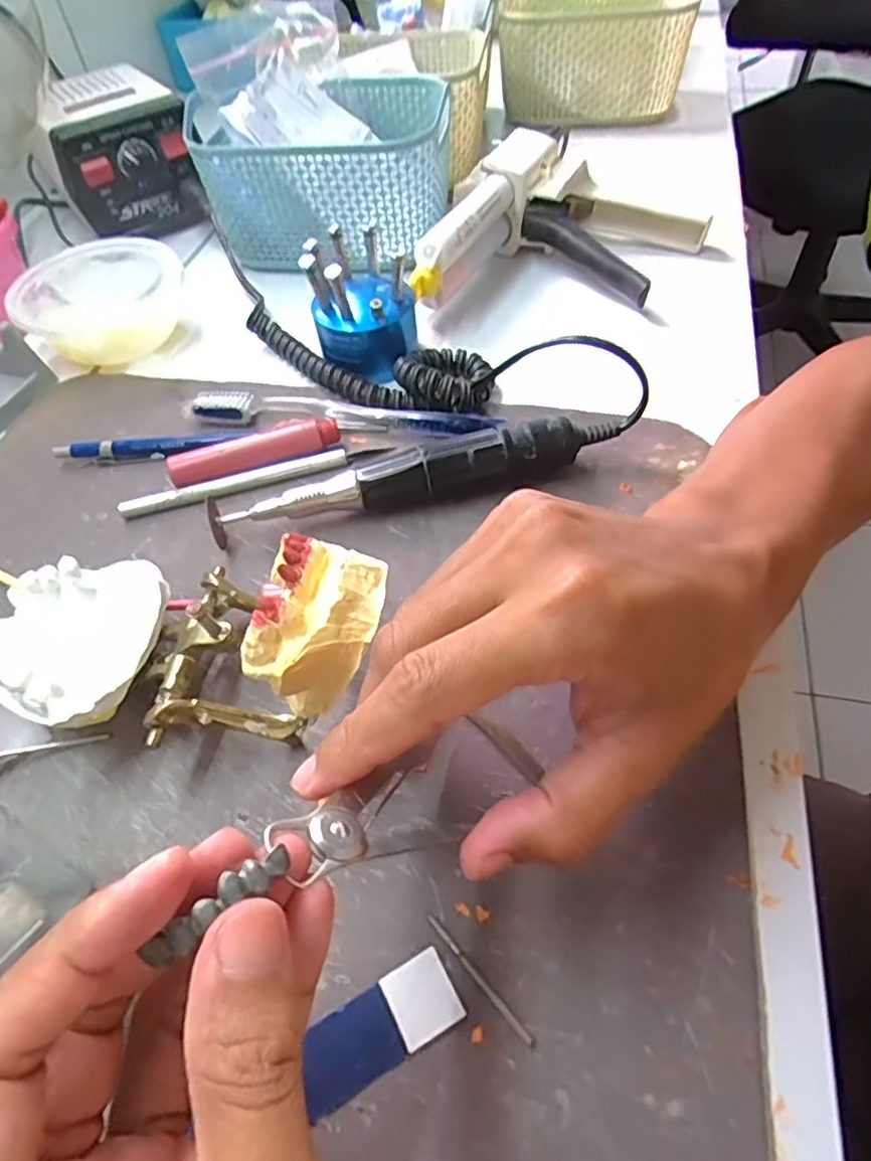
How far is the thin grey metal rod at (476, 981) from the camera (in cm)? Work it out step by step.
Edge pixels: (428, 916), (533, 1047)
True size ≈ 5.1 cm
Size in pixels = sqrt((533 - 428)^2 + (1047 - 916)^2) = 168 px
Focal length ≈ 660 px
Distance = focal length * true size / size in pixels = 660 * 5.1 / 168 = 20.0 cm
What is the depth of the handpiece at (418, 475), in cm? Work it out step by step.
Edge pixels: (210, 522), (629, 427)
True size ≈ 20.4 cm
Size in pixels = sqrt((629 - 210)^2 + (522 - 427)^2) = 430 px
Distance = focal length * true size / size in pixels = 660 * 20.4 / 430 = 31.3 cm
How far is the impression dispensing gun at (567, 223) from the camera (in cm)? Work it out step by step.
Edge pixels: (416, 242), (704, 242)
True size ≈ 18.1 cm
Size in pixels = 704 - 416 = 288 px
Distance = focal length * true size / size in pixels = 660 * 18.1 / 288 = 41.5 cm
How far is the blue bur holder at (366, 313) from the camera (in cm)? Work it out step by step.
Edge pixels: (336, 224), (378, 384)
True size ≈ 9.4 cm
Size in pixels = sqrt((378 - 336)^2 + (384 - 224)^2) = 165 px
Distance = focal length * true size / size in pixels = 660 * 9.4 / 165 = 37.6 cm
